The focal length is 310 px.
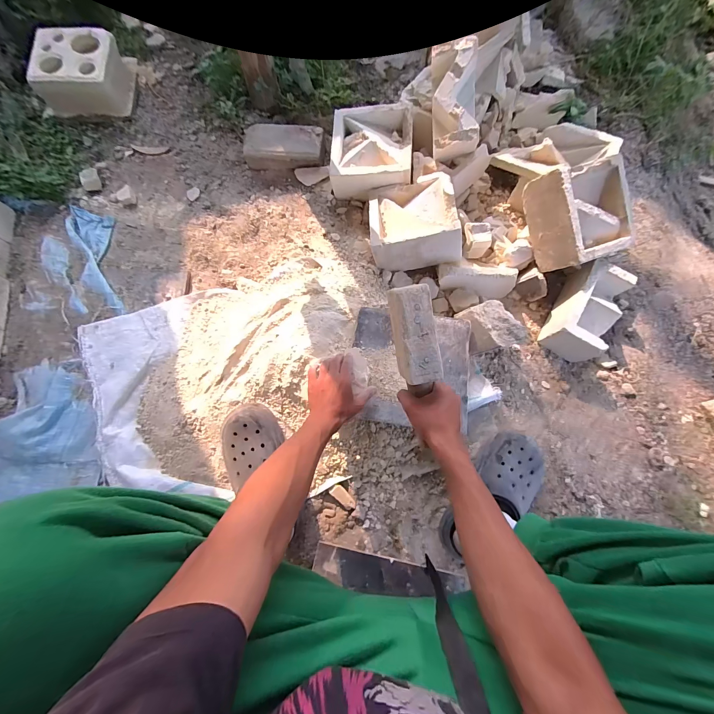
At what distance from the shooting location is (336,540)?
61.8cm

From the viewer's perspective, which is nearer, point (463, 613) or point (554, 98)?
point (463, 613)

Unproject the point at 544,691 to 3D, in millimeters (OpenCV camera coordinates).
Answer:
(152, 270, 250)

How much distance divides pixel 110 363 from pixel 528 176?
43.03 inches

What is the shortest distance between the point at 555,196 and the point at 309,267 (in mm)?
546

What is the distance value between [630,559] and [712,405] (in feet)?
1.890

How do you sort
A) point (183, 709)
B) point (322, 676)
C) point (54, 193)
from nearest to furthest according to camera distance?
point (183, 709) < point (322, 676) < point (54, 193)

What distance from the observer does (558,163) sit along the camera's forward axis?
2.445 ft

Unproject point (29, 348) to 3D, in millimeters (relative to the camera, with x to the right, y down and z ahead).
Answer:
(-750, -18, 707)

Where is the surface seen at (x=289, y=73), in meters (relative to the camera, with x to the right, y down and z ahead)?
(-0.188, -0.787, 0.858)

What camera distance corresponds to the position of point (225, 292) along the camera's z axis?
2.490 feet

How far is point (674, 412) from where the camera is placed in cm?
66.4

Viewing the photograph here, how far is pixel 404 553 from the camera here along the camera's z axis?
1.983 ft

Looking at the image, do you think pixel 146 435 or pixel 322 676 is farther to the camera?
pixel 146 435

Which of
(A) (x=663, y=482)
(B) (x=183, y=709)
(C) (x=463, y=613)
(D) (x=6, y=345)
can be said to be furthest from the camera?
(D) (x=6, y=345)

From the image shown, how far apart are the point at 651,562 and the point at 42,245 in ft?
4.186

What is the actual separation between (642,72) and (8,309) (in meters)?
1.800

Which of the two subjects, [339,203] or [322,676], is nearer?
[322,676]

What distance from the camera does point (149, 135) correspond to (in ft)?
3.011

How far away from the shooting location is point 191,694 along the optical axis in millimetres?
174

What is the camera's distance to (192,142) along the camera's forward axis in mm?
896

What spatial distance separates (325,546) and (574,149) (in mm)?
1077

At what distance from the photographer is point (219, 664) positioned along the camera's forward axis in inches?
7.65
